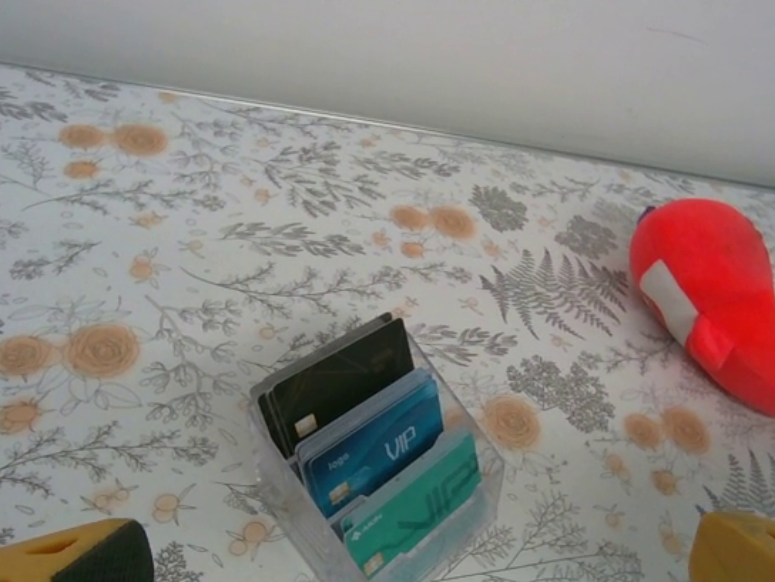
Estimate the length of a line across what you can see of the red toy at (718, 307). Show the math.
Real span ≈ 18.2 cm
Opposite edges: (672, 202), (766, 413)
Span in the image = sqrt((766 - 672)^2 + (413 - 202)^2) = 231 px
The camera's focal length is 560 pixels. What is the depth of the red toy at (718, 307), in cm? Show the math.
Depth = focal length * real span / span in the image = 560 * 18.2 / 231 = 44.1 cm
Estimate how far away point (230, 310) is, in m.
0.373
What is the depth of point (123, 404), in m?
0.315
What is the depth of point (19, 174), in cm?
39.0
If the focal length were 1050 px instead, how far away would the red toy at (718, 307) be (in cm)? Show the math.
Depth = focal length * real span / span in the image = 1050 * 18.2 / 231 = 82.7 cm
